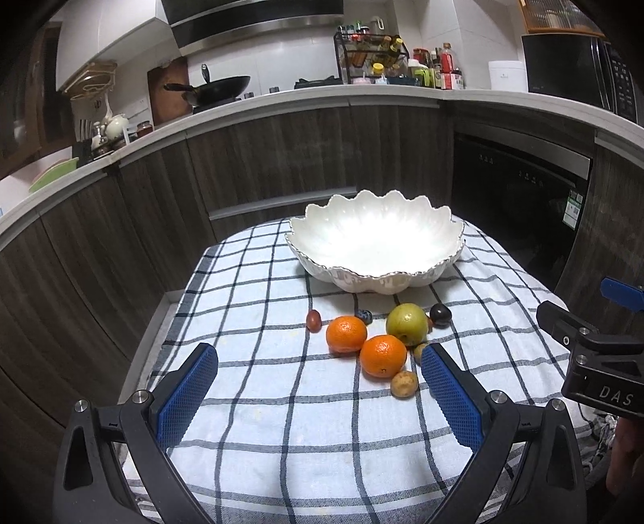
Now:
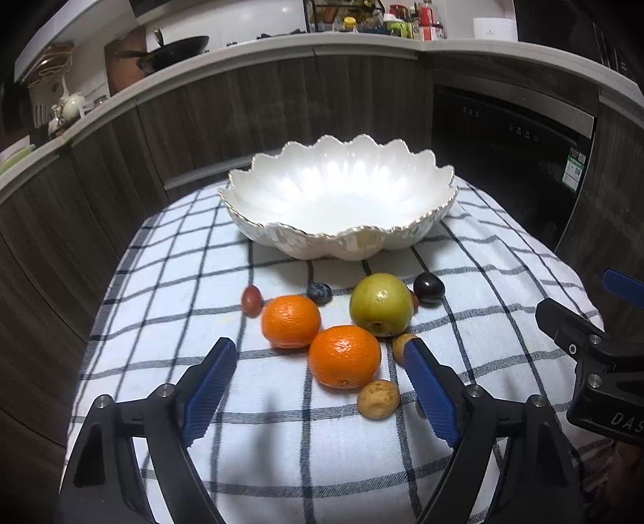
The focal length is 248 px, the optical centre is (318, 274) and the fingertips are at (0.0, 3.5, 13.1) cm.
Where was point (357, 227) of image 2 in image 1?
[393, 272]
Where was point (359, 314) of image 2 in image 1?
[393, 329]
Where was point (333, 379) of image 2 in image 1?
[376, 368]
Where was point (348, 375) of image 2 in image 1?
[386, 365]
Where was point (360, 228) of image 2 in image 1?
[395, 273]
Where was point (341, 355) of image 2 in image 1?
[382, 351]
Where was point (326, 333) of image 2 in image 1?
[372, 339]
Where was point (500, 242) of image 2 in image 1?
[499, 280]
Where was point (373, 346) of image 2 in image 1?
[402, 347]
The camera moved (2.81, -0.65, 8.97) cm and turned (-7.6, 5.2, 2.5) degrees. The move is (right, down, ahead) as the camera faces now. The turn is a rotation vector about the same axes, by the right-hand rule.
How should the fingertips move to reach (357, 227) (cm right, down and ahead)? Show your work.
In image 1: (393, 272)
Lens distortion: too large to triangulate
Estimated depth ≈ 17.1 cm
Right of the camera = (x - centre x) × depth / focal length = (357 - 318) × 17.1 / 248 = 2.7 cm
Down from the camera = (y - centre y) × depth / focal length = (227 - 274) × 17.1 / 248 = -3.2 cm
Offset = (right, down, depth) - fingertips = (2.7, -3.2, 17.1) - (0.0, 3.5, 13.1) = (2.7, -6.7, 4.0) cm
Between the fingers? no
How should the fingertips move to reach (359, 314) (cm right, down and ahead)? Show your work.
In image 1: (393, 329)
Lens distortion: too large to triangulate
Estimated depth ≈ 16.7 cm
Right of the camera = (x - centre x) × depth / focal length = (359 - 318) × 16.7 / 248 = 2.8 cm
Down from the camera = (y - centre y) × depth / focal length = (314 - 274) × 16.7 / 248 = 2.7 cm
Offset = (right, down, depth) - fingertips = (2.8, 2.7, 16.7) - (0.0, 3.5, 13.1) = (2.8, -0.8, 3.6) cm
Between the fingers? no
